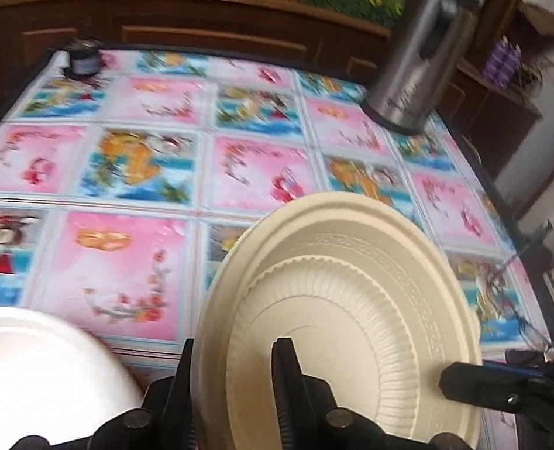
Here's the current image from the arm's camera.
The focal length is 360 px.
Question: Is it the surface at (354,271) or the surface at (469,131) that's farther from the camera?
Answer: the surface at (469,131)

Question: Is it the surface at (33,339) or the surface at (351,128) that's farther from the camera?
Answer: the surface at (351,128)

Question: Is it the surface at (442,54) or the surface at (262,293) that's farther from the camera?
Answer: the surface at (442,54)

